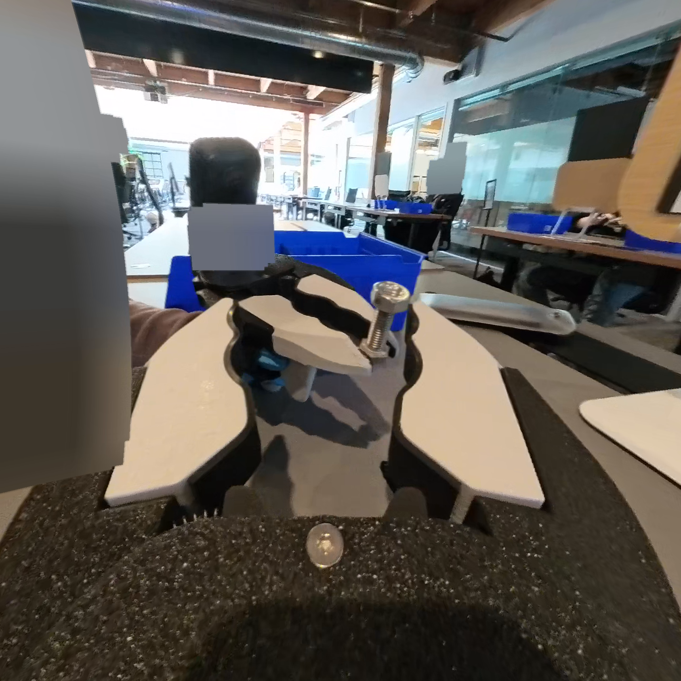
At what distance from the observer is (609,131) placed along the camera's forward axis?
147.1 cm

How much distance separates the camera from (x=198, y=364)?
0.09 m

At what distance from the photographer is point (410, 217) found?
316.4cm

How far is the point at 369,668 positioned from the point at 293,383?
0.17 m

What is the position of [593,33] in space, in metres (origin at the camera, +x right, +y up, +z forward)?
(2.594, 3.199, 3.295)

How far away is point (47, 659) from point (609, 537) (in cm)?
8.2

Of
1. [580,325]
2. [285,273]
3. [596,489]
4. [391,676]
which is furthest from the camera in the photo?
[580,325]

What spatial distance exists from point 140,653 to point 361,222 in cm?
507.9

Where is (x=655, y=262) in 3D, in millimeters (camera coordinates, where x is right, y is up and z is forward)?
(1203, 308, 1286)

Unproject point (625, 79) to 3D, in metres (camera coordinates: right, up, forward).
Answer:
(2.870, 2.676, 3.280)

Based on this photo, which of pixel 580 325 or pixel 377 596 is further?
pixel 580 325

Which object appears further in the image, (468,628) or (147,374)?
(147,374)

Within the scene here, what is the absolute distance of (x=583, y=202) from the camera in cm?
163.3

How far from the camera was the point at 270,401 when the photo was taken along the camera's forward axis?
27.3cm

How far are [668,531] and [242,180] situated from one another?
32.8 centimetres

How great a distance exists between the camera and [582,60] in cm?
349.0

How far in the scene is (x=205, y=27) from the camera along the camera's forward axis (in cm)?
347.1

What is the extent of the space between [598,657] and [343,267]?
33.5 cm

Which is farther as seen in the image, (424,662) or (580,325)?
(580,325)

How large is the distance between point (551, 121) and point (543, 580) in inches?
210.24

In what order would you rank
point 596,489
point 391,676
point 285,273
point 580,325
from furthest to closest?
point 580,325 → point 285,273 → point 596,489 → point 391,676

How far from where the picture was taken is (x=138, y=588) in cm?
4.4

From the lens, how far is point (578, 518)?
0.195ft
